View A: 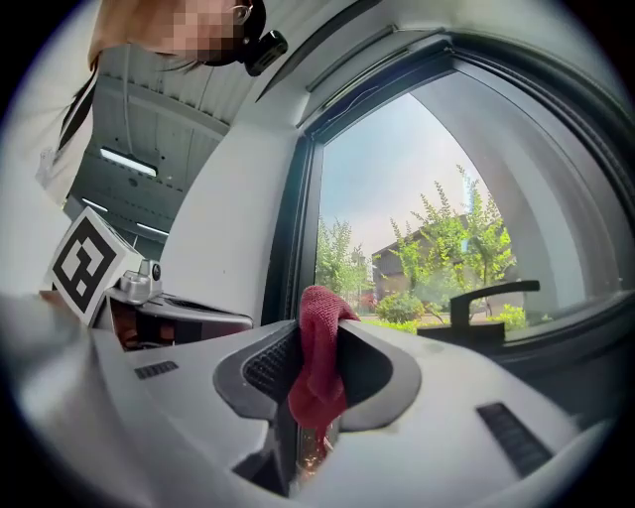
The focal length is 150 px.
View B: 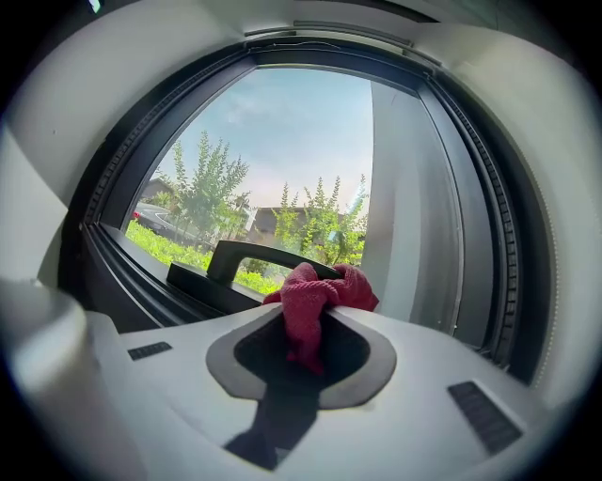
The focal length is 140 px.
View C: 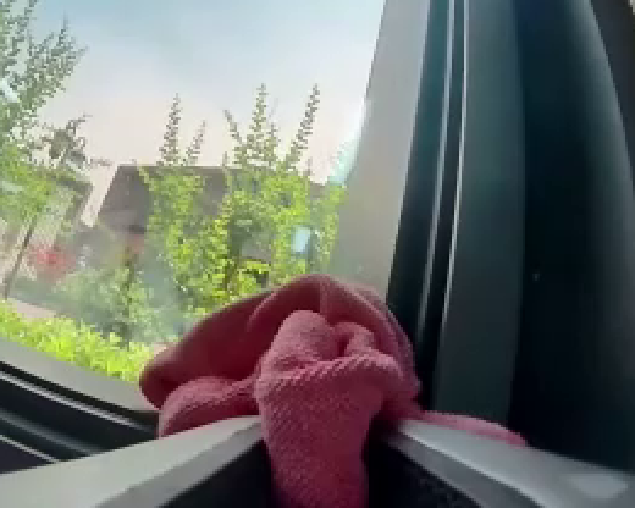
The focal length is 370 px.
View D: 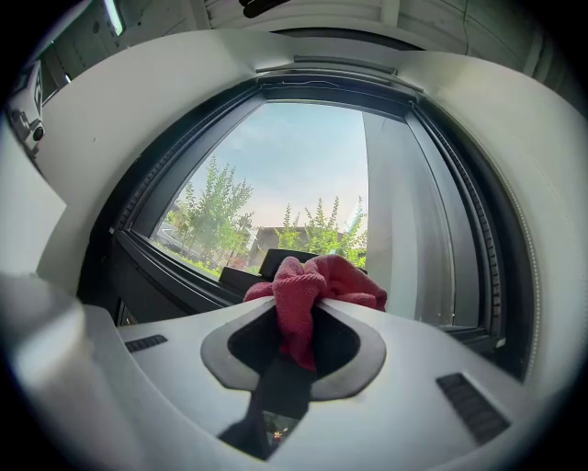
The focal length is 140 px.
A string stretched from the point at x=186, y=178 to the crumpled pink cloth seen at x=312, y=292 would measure 42.7 cm.
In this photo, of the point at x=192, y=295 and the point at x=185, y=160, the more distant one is the point at x=185, y=160.
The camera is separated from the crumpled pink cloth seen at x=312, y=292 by 8.8 cm.
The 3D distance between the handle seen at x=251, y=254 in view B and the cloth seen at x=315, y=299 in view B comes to 7.0 cm.
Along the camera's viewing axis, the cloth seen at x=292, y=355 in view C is 9.9 cm out.
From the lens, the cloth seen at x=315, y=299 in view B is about 8.5 cm away.
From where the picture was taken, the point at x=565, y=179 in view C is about 12.2 cm away.
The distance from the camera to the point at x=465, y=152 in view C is 13.4 cm.
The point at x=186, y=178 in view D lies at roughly 30.8 cm from the camera.
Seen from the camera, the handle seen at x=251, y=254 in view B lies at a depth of 12.2 cm.
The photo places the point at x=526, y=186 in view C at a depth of 13.3 cm.
